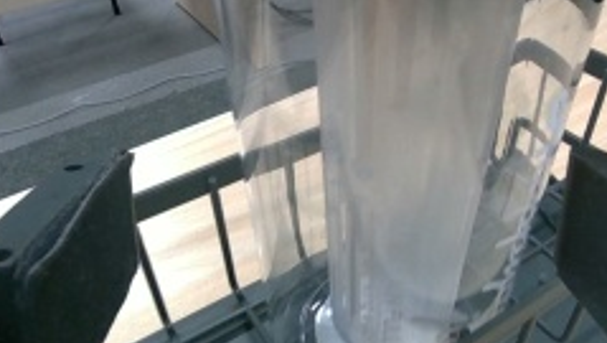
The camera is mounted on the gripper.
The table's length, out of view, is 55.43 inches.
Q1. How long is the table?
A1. 55.43 inches

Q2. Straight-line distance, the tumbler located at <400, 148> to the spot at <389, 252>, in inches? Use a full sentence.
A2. Between the tumbler located at <400, 148> and the spot at <389, 252>, the distance is 1.0 inches.

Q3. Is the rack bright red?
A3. No, it's dark grey.

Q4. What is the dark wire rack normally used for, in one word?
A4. Drying

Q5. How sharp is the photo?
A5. The photo is somewhat soft and blurry.

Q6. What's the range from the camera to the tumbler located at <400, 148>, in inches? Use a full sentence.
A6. The scene depth at the tumbler located at <400, 148> is 3.9 inches.

